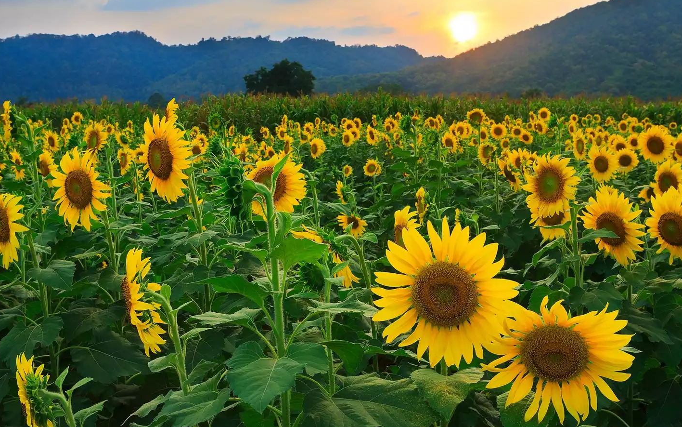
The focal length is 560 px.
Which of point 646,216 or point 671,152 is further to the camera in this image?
point 671,152

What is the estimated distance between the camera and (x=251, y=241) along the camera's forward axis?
1.70m

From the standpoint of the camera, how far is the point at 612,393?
1540 millimetres

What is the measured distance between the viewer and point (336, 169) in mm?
7034

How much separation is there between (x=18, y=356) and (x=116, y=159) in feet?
12.7

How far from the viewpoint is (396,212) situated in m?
3.40

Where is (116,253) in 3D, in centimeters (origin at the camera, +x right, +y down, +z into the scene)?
(-129, 23, 319)

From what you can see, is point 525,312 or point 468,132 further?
point 468,132

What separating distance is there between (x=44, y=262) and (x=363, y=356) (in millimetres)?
2127

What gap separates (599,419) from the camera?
121 inches

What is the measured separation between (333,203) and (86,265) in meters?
1.74

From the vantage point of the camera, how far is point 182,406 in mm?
1550

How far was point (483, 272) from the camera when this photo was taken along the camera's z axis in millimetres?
1641

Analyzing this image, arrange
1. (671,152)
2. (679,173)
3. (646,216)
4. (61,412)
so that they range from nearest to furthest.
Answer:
(61,412), (679,173), (646,216), (671,152)

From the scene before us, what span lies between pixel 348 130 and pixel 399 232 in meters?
7.39

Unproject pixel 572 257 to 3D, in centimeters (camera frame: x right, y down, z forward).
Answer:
(112, 21, 276)

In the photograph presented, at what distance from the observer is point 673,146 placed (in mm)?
7387

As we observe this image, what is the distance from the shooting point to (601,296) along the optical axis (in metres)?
2.59

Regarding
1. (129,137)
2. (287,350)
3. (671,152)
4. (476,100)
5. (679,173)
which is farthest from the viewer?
(476,100)

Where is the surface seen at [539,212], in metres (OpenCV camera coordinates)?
(1.31, -0.01, 3.78)

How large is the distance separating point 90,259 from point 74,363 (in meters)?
0.93

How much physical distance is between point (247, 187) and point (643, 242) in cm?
237

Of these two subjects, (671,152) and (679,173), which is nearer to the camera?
(679,173)
